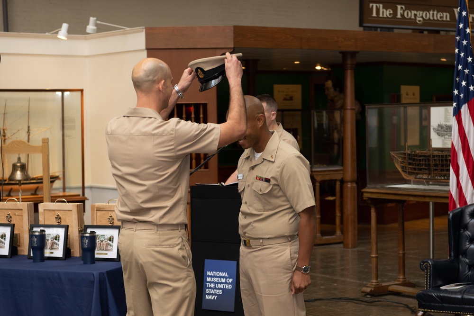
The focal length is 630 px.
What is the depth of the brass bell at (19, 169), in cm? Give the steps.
Endpoints: (19, 154), (19, 181)
True size ≈ 31.8 cm
Apparent size = 181 - 154 = 27 px
Distance from the camera = focal length · true size / apparent size = 630 · 31.8 / 27 = 742.0 cm
